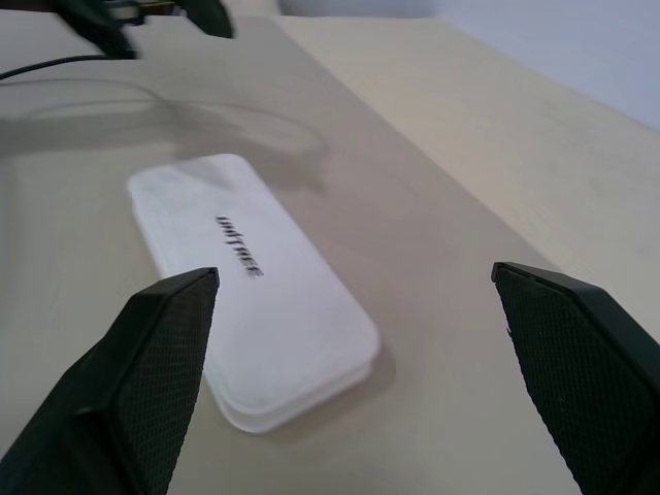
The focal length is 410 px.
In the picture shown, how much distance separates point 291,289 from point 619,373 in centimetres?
18.8

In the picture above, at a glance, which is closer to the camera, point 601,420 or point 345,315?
point 601,420

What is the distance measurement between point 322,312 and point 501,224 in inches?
7.90

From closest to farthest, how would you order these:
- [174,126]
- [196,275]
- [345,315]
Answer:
1. [196,275]
2. [345,315]
3. [174,126]

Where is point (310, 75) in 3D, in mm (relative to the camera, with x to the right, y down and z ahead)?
(-17, -213, 512)

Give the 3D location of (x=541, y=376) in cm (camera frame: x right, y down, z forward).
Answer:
(4.3, 2.6, 8.0)

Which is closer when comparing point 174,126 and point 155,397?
point 155,397

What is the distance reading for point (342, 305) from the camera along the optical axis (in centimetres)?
23.3

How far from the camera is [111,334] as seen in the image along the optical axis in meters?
0.07

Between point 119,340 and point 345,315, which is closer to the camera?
point 119,340

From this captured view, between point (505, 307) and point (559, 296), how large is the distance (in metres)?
0.02

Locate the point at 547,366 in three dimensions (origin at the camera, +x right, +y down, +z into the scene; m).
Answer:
(0.043, 0.024, 0.078)

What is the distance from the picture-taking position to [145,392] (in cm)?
6.3

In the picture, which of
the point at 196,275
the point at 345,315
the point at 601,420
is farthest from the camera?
the point at 345,315

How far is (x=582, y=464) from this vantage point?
68mm

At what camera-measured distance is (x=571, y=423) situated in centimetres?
7.1

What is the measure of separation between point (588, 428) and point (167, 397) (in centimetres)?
7.1

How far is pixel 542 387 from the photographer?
79mm

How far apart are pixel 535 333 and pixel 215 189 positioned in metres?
0.25

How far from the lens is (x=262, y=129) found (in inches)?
15.41

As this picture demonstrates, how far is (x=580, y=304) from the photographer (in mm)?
71

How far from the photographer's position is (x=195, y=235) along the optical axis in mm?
260
